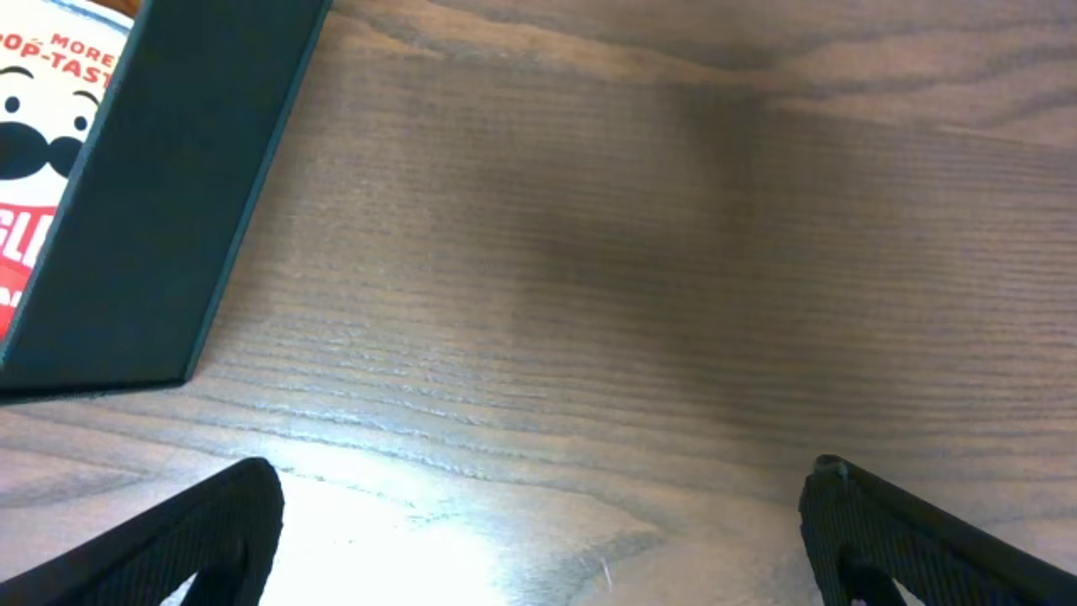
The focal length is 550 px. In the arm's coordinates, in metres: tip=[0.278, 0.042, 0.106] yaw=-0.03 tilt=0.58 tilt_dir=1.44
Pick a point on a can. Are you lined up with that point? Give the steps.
Can: at (61, 34)
Where the gripper would land: (515, 435)
Error right in the picture ~ -0.127 m
Error up in the picture ~ 0.112 m
Picture right, in the arm's axes = (cos(yaw), sin(yaw)) = (cos(-0.03), sin(-0.03)) = (1.000, -0.030)
Picture up, in the arm's axes = (-sin(yaw), cos(yaw)) = (0.030, 1.000)
Move = error right * picture right + error up * picture up = -0.127 * (1.000, -0.030) + 0.112 * (0.030, 1.000) = (-0.124, 0.116) m
Goal = tip + move = (0.278, 0.042) + (-0.124, 0.116) = (0.154, 0.158) m
Distance to move = sqrt((-0.124)**2 + 0.116**2) = 0.170 m
Lined up (within 0.02 m)? 0.170 >= 0.02, so no
